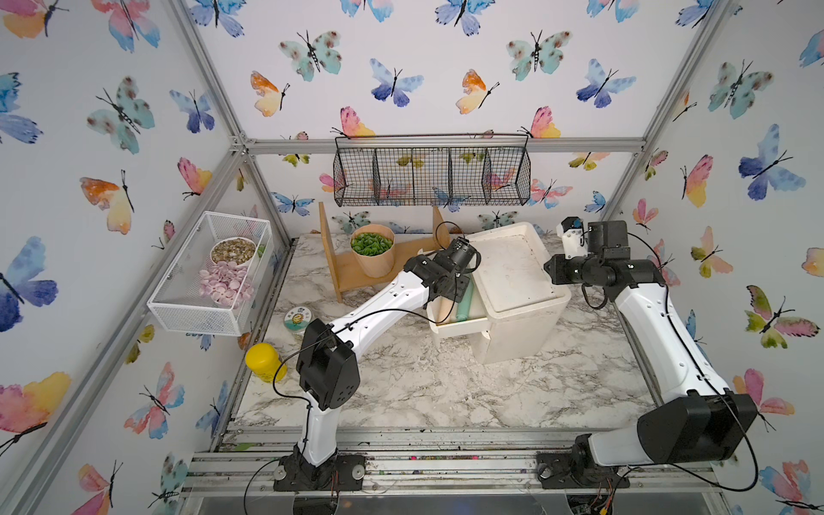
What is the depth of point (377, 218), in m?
1.225
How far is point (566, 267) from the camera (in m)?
0.697
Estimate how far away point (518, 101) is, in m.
0.878
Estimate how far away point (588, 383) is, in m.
0.889
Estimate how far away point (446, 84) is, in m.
0.855
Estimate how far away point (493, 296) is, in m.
0.776
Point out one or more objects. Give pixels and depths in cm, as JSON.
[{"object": "round green tin", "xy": [297, 319], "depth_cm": 92.1}]
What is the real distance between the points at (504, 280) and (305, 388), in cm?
50.9
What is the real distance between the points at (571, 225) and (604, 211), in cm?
56.6
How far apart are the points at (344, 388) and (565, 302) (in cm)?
51.2
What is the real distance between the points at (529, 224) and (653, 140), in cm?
44.6
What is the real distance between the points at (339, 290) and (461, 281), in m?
0.426
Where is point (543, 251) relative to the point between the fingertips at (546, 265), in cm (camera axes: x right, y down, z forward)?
-0.2, -3.6, 1.6
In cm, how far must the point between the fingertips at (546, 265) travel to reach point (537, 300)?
10.4
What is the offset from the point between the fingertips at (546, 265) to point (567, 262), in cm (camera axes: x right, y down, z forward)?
0.5, -0.4, -10.9
